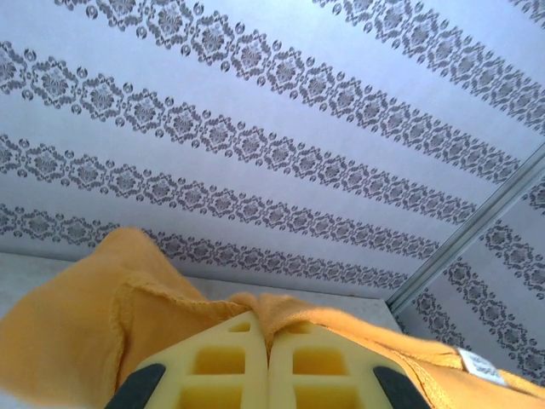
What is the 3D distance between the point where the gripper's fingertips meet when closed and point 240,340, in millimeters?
21

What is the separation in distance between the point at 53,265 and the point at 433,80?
763 mm

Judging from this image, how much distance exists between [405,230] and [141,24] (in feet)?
2.330

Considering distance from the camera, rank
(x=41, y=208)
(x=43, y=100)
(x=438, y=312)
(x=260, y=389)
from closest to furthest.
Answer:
1. (x=260, y=389)
2. (x=43, y=100)
3. (x=41, y=208)
4. (x=438, y=312)

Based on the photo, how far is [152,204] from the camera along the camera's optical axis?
0.614 metres

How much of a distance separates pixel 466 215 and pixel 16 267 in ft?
3.223

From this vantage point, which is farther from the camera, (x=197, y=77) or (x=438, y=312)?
(x=438, y=312)

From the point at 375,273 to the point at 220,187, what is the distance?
1.736 feet

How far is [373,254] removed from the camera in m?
0.862

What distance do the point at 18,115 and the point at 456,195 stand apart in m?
0.867

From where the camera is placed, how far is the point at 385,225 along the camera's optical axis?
2.623ft

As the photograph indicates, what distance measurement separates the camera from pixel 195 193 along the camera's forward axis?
0.621 metres

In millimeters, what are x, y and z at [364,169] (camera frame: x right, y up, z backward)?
(198, 77, -675)

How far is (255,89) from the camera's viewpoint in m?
0.523

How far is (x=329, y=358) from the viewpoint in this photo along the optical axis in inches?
2.85

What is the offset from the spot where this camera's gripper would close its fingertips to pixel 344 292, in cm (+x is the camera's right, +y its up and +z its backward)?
(21.6, -20.4, -84.1)

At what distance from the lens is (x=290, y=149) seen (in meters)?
0.608

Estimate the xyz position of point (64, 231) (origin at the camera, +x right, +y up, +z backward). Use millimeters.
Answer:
(-370, -44, -606)

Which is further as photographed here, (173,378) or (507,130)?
(507,130)

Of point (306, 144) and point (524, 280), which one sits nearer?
point (306, 144)

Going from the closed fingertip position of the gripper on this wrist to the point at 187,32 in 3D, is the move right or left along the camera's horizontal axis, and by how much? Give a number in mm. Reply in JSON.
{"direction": "left", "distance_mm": 108}

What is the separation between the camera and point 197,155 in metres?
0.573

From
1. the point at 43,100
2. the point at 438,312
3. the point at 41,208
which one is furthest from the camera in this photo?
the point at 438,312

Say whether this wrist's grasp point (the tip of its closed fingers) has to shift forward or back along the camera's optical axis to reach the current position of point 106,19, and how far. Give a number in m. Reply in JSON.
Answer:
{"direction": "forward", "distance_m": 0.326}

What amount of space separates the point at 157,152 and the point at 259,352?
52.9cm

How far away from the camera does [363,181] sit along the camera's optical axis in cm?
69.6

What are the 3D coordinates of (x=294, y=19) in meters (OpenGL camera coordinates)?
(0.039, 0.266, -0.470)
